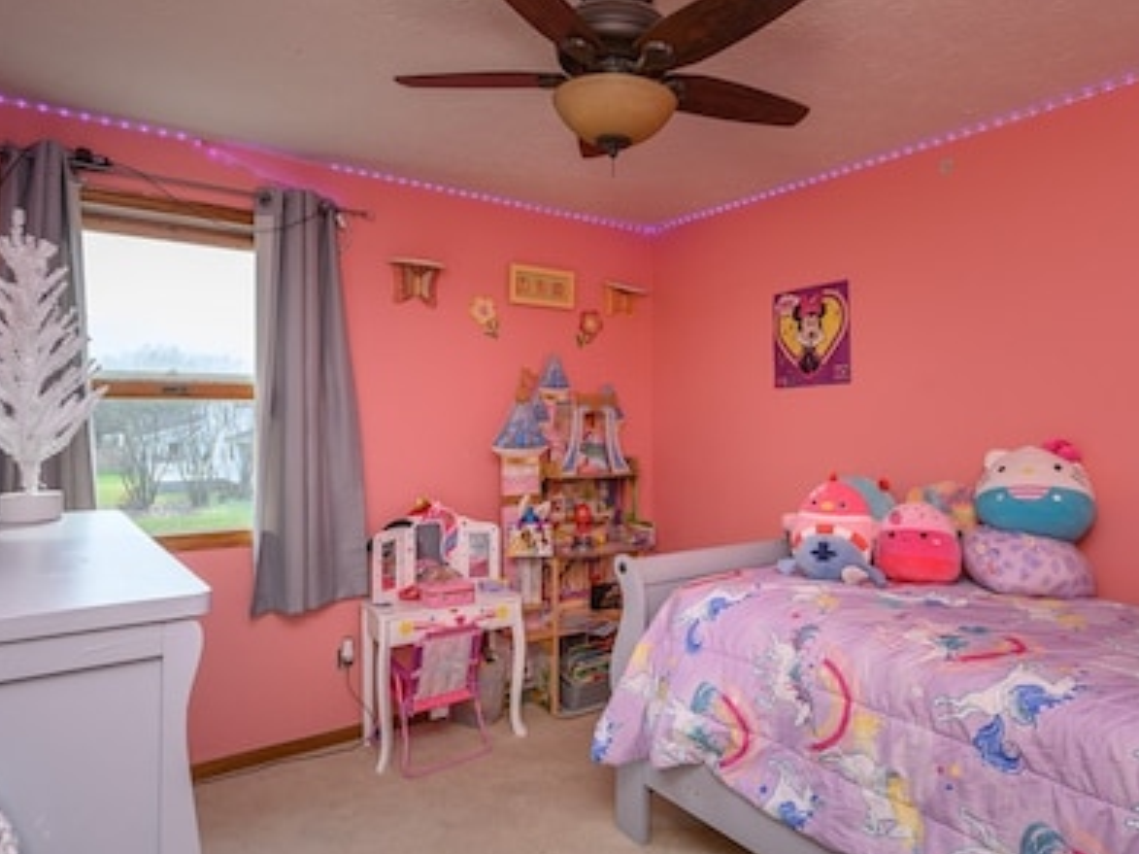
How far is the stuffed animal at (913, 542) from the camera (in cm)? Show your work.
Edges: (875, 546), (961, 546)
Actual size ~ 28.8 cm
Size in pixels = 961 - 875 = 86 px
Focal length ~ 760 px
Distance = focal length * actual size / size in pixels = 760 * 28.8 / 86 = 254.5 cm
